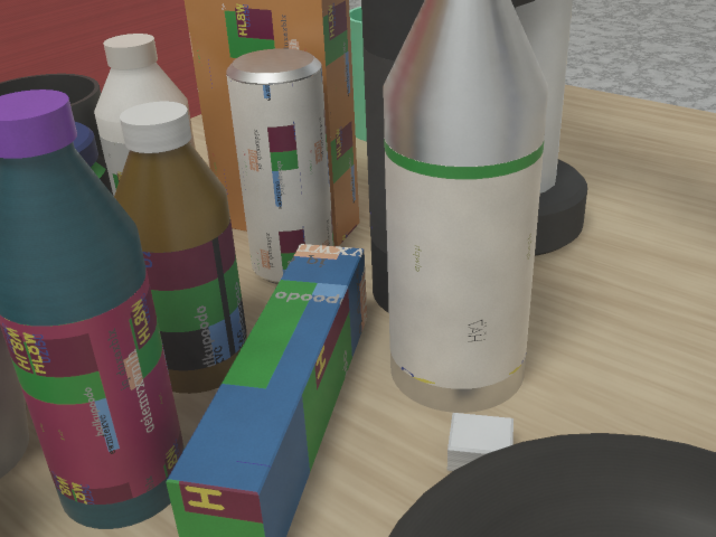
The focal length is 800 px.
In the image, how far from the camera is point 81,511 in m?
0.334

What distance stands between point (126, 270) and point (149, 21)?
836 mm

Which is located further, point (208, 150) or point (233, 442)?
point (208, 150)

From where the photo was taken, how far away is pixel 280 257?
0.479 meters

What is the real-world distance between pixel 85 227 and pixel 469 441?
185mm

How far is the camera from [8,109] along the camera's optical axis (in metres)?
0.266

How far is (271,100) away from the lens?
427 mm

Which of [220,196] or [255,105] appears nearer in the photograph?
[220,196]

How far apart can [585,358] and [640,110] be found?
378 millimetres

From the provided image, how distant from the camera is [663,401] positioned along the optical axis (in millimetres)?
390

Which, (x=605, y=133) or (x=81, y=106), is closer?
(x=81, y=106)

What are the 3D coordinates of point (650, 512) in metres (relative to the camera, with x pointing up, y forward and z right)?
(-0.098, 0.321, 0.117)

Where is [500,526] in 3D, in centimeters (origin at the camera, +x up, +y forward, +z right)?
(-10.2, 31.6, 5.6)

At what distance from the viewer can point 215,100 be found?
510 millimetres

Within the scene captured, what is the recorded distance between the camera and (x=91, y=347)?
290mm

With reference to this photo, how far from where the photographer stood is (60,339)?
0.285 meters

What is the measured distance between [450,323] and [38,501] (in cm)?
19.9

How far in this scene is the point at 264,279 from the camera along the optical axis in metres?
0.494

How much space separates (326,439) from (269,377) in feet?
0.174

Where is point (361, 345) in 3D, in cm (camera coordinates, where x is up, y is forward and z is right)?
(-4.2, 43.9, 0.2)

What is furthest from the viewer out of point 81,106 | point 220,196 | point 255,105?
point 81,106

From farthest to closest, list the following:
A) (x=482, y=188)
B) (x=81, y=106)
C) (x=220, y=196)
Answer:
1. (x=81, y=106)
2. (x=220, y=196)
3. (x=482, y=188)

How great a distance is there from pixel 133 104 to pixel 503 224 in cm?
25.6
